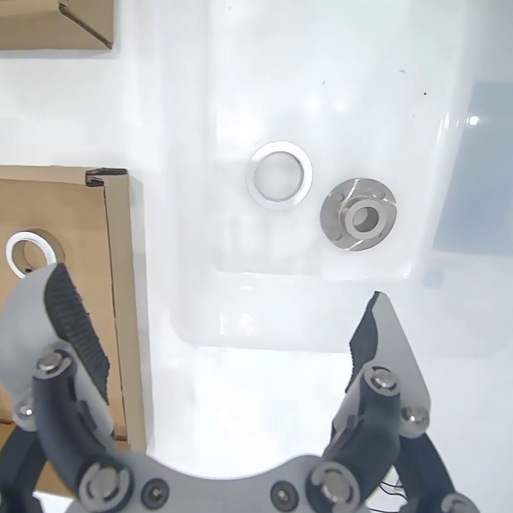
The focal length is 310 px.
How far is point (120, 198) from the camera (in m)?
0.238
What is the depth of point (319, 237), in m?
0.251
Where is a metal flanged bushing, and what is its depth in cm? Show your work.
Pixel: (358, 213)
Endpoints: (320, 214), (396, 214)
Size in pixels = 396 - 320 = 76 px
True size ~ 5.6 cm
Distance = focal length * true size / size in pixels = 310 * 5.6 / 76 = 22.8 cm
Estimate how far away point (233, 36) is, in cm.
20.9
